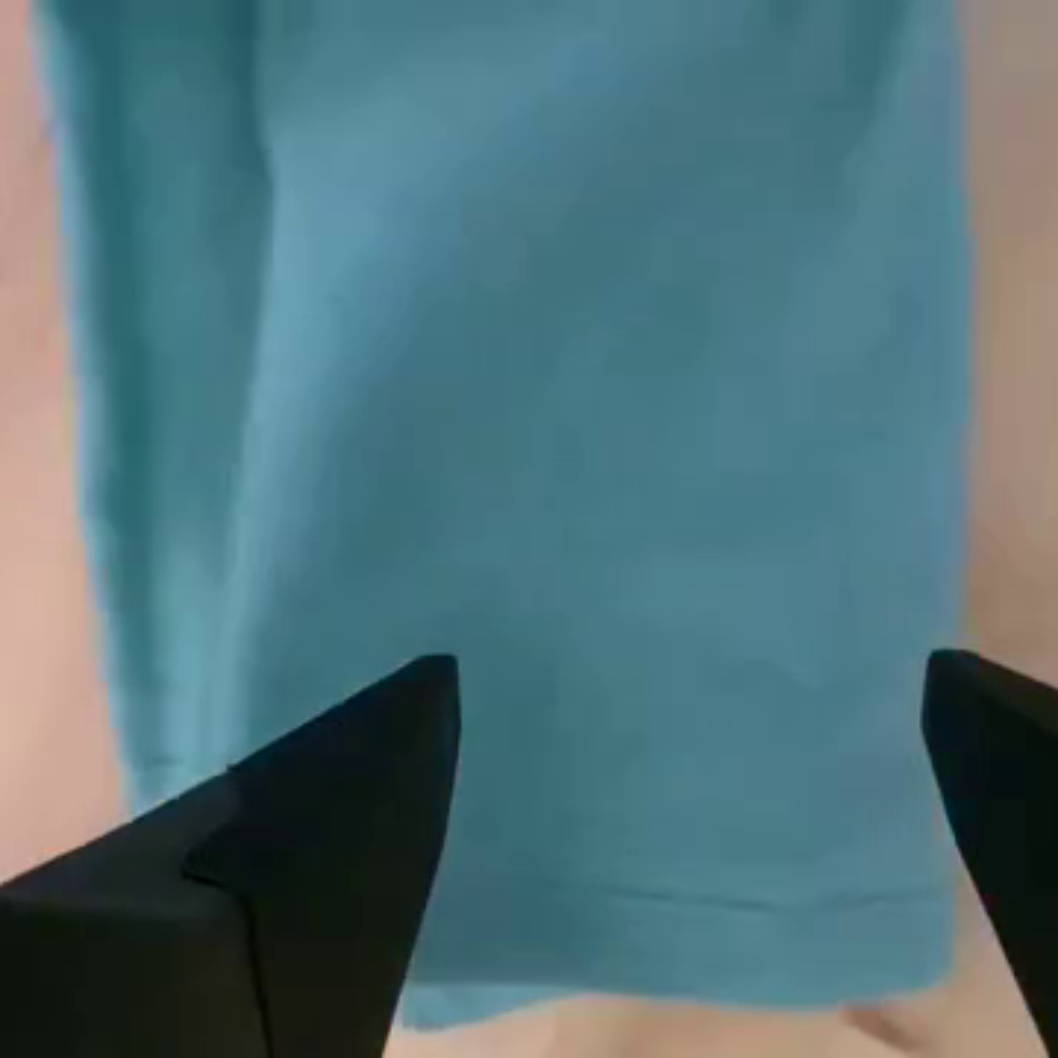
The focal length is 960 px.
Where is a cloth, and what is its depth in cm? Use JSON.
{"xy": [521, 251], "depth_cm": 17.0}
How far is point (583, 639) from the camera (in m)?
0.174
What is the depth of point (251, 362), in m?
0.185
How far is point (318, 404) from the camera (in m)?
0.177
